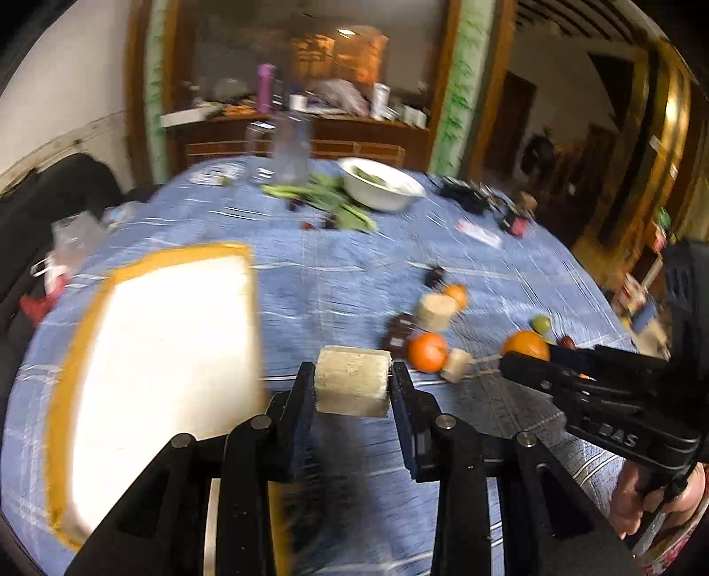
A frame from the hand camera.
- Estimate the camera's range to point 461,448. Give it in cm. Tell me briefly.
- The camera sees point 461,448 at a depth of 6.2 centimeters.
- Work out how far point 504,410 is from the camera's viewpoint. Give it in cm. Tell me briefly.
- Point 504,410 has a depth from the camera of 20.7 centimeters.
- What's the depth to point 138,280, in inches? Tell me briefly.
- In camera coordinates, point 138,280 has a depth of 9.6 inches.
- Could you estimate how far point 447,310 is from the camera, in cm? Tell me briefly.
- In camera coordinates, point 447,310 has a depth of 25.8 centimeters.
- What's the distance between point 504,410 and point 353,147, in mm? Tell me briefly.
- The Euclidean distance from point 504,410 to point 353,147 measures 1103 millimeters.
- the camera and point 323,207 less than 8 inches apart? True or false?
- false
